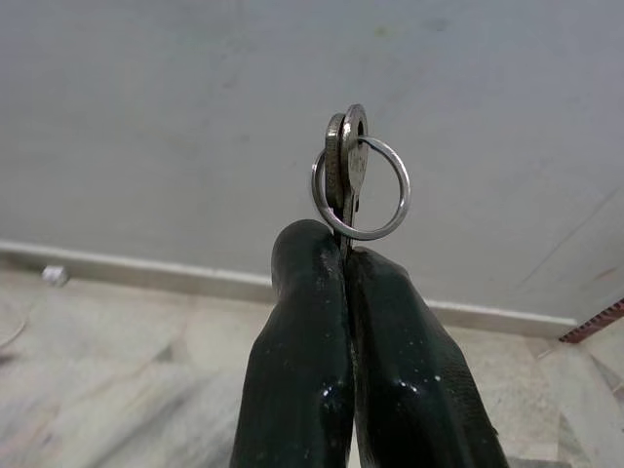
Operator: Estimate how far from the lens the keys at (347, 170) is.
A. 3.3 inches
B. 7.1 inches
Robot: A
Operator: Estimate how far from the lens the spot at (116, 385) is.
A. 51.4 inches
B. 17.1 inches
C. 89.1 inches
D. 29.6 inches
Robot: D
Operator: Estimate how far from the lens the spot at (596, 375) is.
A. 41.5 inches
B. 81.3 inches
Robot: A
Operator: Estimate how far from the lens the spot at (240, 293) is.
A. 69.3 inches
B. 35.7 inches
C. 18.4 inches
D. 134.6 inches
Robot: B
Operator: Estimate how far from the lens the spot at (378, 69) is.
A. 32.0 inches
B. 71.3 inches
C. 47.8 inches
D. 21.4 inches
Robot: D
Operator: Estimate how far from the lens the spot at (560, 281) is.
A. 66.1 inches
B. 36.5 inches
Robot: B
